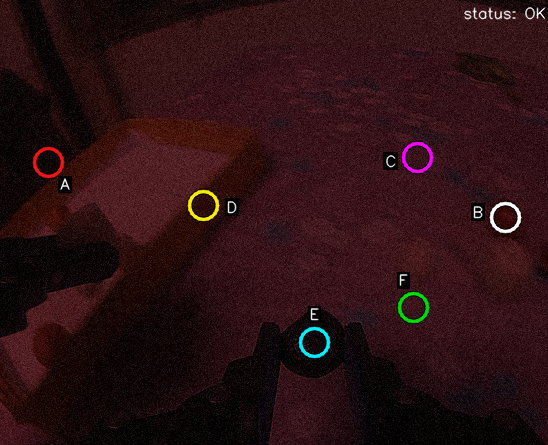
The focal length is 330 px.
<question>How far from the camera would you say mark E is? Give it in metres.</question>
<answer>approx. 0.105 metres</answer>
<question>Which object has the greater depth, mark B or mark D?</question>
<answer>mark D</answer>
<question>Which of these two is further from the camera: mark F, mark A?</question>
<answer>mark A</answer>
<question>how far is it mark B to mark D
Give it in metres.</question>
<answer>approx. 0.226 metres</answer>
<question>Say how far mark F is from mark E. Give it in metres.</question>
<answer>approx. 0.108 metres</answer>
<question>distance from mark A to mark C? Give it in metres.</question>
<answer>approx. 1.097 metres</answer>
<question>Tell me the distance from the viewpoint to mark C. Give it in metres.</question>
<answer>approx. 0.289 metres</answer>
